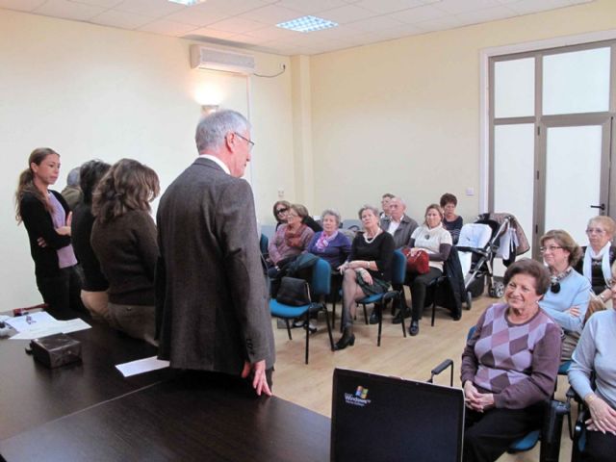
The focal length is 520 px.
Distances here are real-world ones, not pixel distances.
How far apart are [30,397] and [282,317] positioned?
2.49 m

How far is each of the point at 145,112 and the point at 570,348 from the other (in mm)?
5156

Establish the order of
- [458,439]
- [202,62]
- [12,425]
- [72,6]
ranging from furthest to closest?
[202,62] → [72,6] → [12,425] → [458,439]

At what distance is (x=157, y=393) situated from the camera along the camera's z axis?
1722 mm

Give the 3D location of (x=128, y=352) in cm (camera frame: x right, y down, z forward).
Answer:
(-72, 49, 209)

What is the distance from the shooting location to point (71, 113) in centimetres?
554

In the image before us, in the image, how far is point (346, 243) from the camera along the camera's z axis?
5039mm

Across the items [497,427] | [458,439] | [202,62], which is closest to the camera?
[458,439]

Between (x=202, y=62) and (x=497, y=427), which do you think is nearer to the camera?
(x=497, y=427)

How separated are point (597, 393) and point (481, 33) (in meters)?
5.13

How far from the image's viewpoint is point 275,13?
5500 millimetres

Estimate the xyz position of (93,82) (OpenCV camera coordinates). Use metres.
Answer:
(-2.33, -1.62, 5.69)

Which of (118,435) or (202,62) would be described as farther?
(202,62)

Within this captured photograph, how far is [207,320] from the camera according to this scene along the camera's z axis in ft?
5.49

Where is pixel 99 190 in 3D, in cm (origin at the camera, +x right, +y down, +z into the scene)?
(-87, -17, 219)

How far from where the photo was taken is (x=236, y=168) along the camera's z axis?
181 centimetres

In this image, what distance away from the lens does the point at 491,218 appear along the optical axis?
19.7 ft

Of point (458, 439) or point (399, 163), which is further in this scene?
point (399, 163)

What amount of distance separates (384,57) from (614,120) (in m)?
2.97

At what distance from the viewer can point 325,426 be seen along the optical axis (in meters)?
1.49

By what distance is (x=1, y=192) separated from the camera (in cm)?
505

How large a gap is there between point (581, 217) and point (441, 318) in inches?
82.9

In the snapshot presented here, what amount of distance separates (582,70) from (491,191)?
5.41 ft
